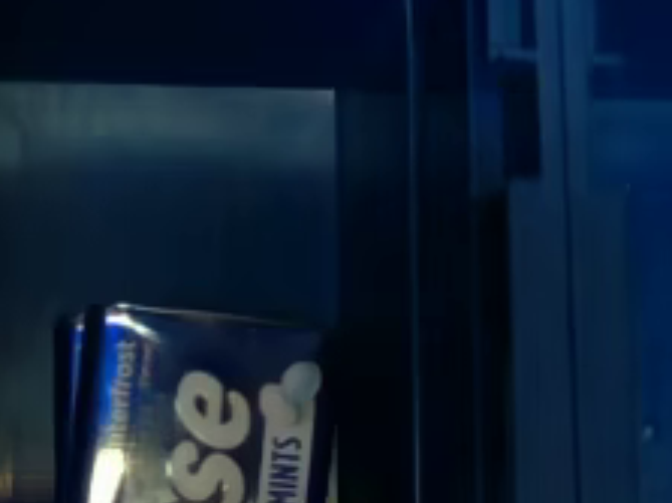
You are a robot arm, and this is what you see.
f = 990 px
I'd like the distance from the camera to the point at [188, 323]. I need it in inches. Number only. 5.8
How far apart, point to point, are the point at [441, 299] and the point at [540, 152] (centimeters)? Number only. 2.9
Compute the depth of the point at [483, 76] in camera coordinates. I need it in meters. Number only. 0.134
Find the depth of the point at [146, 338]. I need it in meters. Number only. 0.145
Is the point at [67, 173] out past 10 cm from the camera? Yes
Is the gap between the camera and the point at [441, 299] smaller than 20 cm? Yes
